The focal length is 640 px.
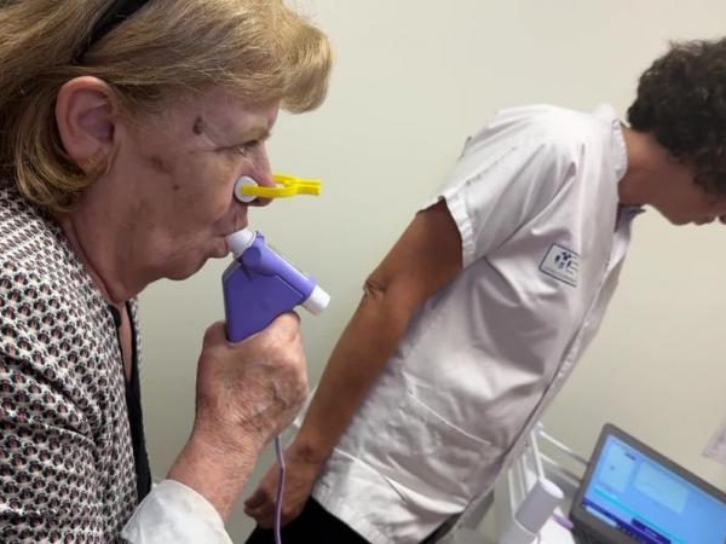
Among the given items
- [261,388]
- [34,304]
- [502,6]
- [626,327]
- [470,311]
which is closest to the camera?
[34,304]

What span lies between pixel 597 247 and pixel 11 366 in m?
1.00

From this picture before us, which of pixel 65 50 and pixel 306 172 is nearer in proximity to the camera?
pixel 65 50

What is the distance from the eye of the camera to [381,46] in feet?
4.92

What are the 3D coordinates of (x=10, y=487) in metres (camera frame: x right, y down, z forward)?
(-0.28, 0.17, 0.51)

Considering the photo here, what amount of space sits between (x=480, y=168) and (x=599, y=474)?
2.93 feet

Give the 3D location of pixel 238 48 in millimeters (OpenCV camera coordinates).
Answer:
(-116, -209, 603)

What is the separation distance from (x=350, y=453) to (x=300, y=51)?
2.62 feet

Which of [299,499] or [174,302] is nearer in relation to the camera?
[299,499]

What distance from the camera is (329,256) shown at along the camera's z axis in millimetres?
1654

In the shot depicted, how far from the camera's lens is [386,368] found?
1.22 metres

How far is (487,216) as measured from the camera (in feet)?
3.49

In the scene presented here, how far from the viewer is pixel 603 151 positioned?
3.73 ft

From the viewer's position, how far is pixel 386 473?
122cm

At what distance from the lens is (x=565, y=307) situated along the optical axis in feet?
3.82

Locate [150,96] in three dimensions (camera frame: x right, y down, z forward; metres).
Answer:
(-0.19, -0.16, 0.59)

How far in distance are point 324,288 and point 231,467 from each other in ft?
3.35

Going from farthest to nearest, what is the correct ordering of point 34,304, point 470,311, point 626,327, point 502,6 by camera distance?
point 626,327, point 502,6, point 470,311, point 34,304

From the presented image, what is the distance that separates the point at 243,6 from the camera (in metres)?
0.61

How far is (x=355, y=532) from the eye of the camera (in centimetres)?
122

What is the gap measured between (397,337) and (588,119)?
52 cm

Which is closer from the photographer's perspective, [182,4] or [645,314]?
[182,4]

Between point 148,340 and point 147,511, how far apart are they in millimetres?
1086
